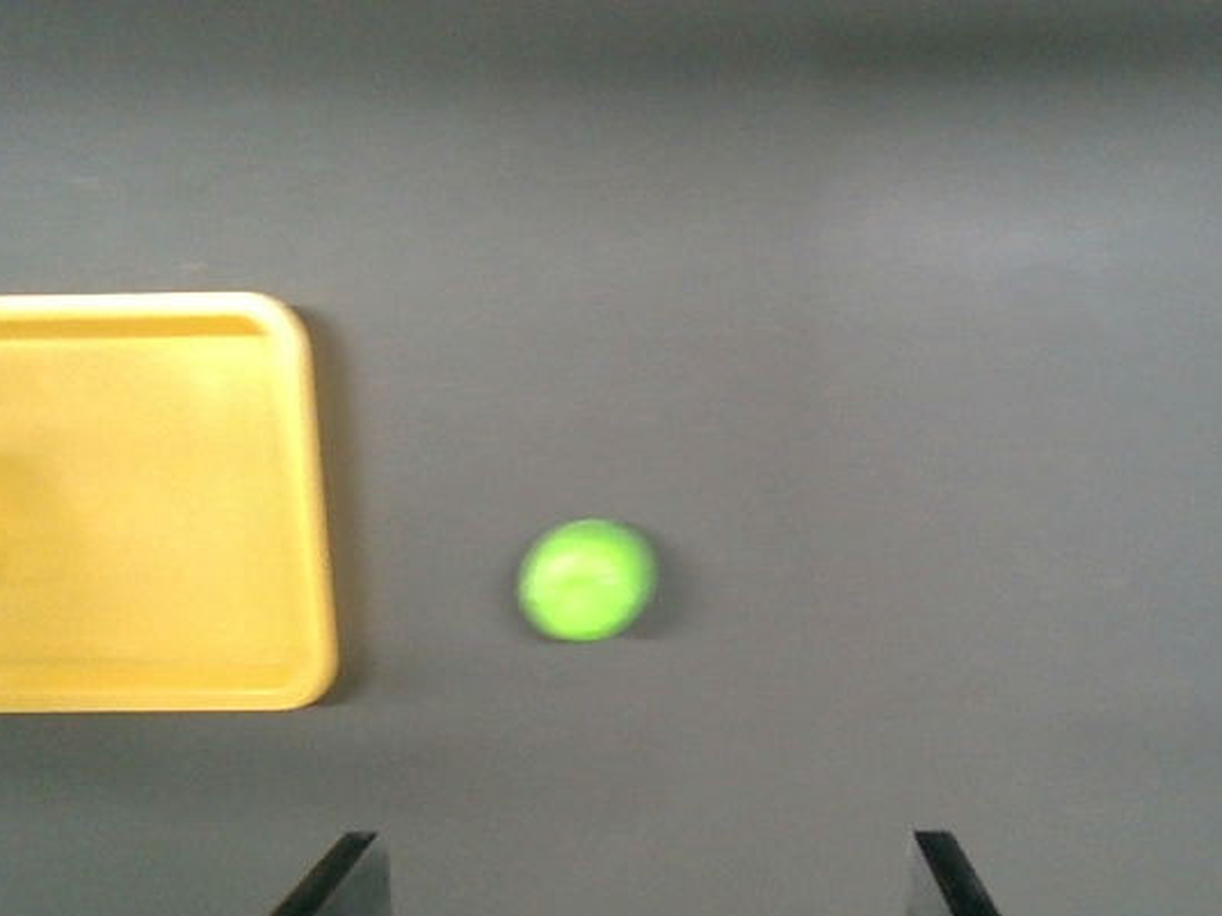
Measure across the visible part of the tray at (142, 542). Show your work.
True span ≈ 26.1 cm
Opposite edges: (140, 296), (144, 709)
Span in the image = √((144 - 140)² + (709 - 296)²) = 413 px
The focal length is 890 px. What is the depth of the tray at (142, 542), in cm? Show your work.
Depth = focal length · true span / span in the image = 890 · 26.1 / 413 = 56.2 cm
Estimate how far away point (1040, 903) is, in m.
0.62
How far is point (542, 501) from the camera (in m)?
0.57
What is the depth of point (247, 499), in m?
0.57
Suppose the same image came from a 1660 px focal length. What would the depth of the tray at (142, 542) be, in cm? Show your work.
Depth = focal length · true span / span in the image = 1660 · 26.1 / 413 = 104.9 cm
